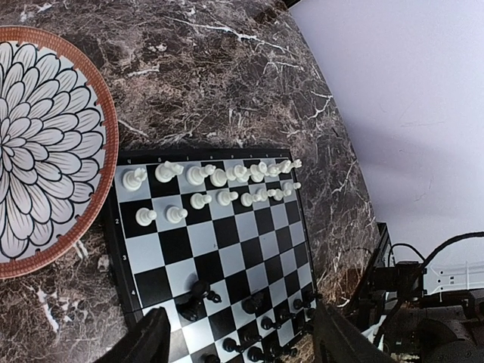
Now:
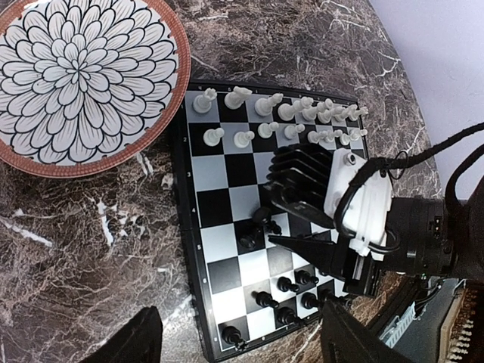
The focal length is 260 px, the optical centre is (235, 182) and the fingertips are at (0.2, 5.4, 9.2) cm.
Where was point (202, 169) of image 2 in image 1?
[137, 250]
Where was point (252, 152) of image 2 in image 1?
[186, 225]
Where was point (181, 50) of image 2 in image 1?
[108, 122]
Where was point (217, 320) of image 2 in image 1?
out of view
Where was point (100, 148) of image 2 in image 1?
[32, 239]
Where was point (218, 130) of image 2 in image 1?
[150, 212]
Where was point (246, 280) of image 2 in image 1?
[192, 348]
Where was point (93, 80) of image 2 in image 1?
[17, 157]
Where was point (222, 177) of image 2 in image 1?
[158, 255]
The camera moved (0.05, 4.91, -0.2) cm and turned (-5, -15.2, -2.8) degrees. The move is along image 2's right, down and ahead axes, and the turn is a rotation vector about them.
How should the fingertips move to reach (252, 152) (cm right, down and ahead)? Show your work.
Same point in image 1: (186, 225)
Lens distortion: small
With the camera's turn undone = (186, 225) rotated by (5, 15.2, 2.8) degrees = (254, 201)
Parallax in y = 201 − 152 = 49 px
Pixels from centre = 201 − 182 = 19 px
Depth = (focal length × move down − pixels from centre × move ahead) / parallax = (260 × 4.91 − 19 × (-0.2)) / 49 = (1276.6 − (-3.8)) / 49 = 1280.4 / 49 = 26.1 cm
Right of the camera = (x − centre x) × depth / focal length = (252 − 235) × 26.1 / 260 = 1.7 cm
Down from the camera = (y − centre y) × depth / focal length = (152 − 182) × 26.1 / 260 = -3.0 cm
From the fingertips = (right, down, depth) − fingertips = (1.7, -3.0, 26.1) − (0.2, 5.4, 9.2) = (1.5, -8.4, 16.9) cm
Would the fingertips close on that exact spot? no
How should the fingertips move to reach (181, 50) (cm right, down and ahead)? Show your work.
Same point in image 1: (108, 122)
Lens distortion: too large to triangulate
Depth ≈ 21.5 cm
Right of the camera ≈ -5.0 cm
Down from the camera ≈ -12.2 cm
From the fingertips = (right, down, depth) − fingertips = (-5.0, -12.2, 21.5) − (0.2, 5.4, 9.2) = (-5.2, -17.6, 12.3) cm
Would the fingertips close on that exact spot? no
